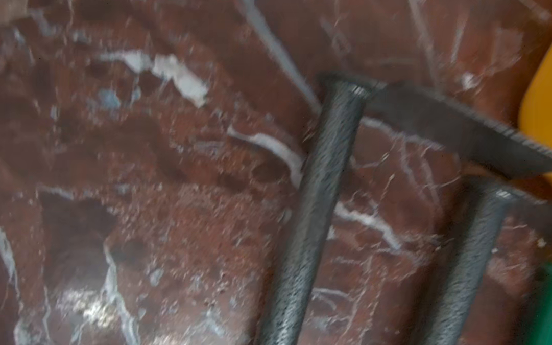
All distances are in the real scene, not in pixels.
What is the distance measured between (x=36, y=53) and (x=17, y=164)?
0.168 ft

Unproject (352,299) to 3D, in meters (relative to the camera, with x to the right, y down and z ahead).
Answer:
(0.048, 0.074, 0.208)

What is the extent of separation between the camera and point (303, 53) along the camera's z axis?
204 millimetres

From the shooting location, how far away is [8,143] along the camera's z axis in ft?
0.595

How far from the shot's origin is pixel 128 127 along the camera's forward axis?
0.621ft

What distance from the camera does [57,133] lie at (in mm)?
184

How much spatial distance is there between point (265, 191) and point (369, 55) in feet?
0.334

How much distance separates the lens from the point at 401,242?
0.700 ft

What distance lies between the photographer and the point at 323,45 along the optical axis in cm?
20.6

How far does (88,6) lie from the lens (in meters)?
0.187

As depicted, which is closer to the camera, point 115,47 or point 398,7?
point 115,47

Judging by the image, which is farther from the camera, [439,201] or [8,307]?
[439,201]

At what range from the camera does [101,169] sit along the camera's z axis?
187 millimetres

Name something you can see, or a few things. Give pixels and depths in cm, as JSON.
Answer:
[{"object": "small hoe", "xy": [303, 245], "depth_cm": 17.6}]

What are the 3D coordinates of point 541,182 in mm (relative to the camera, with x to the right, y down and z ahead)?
(186, 7, 221)

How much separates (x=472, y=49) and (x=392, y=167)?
0.315 ft

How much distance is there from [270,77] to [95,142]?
9.7 cm
